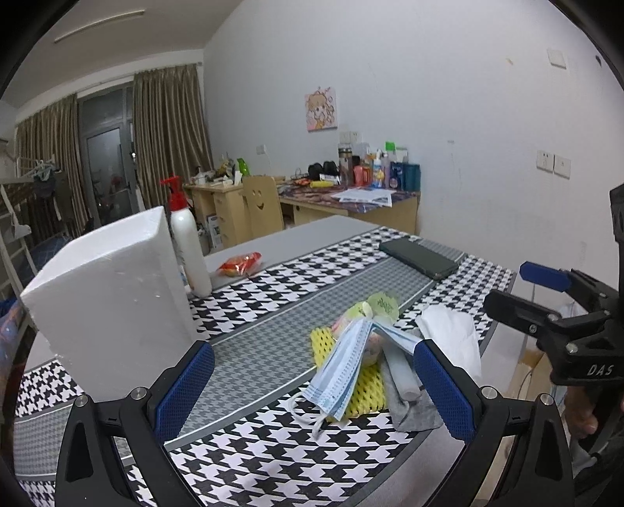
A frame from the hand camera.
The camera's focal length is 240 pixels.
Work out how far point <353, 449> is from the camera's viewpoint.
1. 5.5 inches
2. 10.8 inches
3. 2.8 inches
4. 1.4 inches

1. 5.5 inches

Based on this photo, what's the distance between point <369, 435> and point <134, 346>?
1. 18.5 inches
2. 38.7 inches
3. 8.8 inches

3. 8.8 inches

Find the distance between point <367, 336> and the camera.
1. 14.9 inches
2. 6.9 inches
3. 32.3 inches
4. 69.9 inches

2. 6.9 inches

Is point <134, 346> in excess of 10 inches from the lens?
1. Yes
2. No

2. No

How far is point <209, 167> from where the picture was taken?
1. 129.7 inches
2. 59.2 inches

1. 129.7 inches

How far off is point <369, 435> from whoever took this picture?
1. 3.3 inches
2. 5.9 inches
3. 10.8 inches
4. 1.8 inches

2. 5.9 inches

